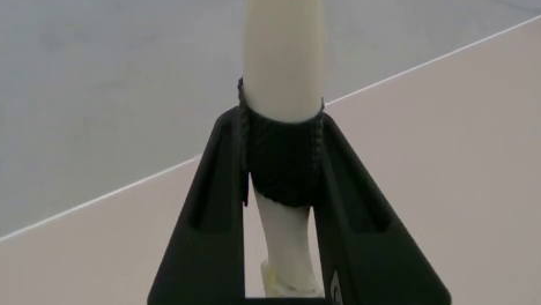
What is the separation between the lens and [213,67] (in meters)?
0.604

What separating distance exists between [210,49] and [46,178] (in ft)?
1.048

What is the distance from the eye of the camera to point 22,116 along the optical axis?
0.504m

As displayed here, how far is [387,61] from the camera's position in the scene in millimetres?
780

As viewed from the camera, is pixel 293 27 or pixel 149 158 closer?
pixel 293 27

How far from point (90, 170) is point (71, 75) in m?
0.154

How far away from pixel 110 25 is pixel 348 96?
1.506ft

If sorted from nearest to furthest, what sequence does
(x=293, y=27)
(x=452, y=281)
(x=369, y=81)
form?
(x=293, y=27), (x=452, y=281), (x=369, y=81)

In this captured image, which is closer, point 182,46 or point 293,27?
point 293,27

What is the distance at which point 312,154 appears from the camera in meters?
0.096

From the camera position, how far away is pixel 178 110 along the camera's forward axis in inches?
24.03

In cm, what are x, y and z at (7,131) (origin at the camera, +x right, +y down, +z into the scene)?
(-36.4, -3.0, 50.4)

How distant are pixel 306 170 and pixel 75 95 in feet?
1.713

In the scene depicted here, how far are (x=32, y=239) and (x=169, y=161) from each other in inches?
9.53

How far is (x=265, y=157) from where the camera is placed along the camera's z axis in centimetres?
9.6

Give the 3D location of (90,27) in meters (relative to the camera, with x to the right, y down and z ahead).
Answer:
(-0.242, -0.169, 0.494)

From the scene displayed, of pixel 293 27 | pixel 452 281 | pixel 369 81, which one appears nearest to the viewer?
pixel 293 27

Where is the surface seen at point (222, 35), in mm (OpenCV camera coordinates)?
(-75, -184, 587)

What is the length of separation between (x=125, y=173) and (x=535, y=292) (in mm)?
579

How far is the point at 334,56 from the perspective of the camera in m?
0.708

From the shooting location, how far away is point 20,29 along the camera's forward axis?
0.456 metres

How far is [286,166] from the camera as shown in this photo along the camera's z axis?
0.316 feet
